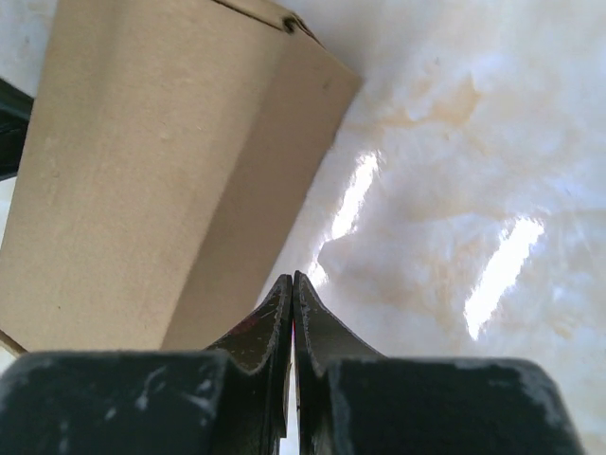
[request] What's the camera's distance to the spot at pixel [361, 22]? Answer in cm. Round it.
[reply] That's 15 centimetres.
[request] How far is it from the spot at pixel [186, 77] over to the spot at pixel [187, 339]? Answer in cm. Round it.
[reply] It comes to 10 centimetres.
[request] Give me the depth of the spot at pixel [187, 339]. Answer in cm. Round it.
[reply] The camera is 16 centimetres from the spot at pixel [187, 339].
